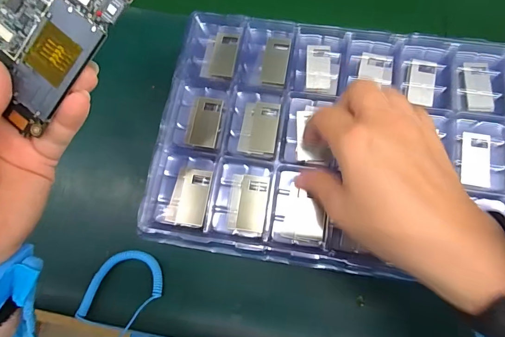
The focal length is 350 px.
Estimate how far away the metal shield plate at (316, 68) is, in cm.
32.0
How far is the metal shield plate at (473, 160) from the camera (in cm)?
29.1
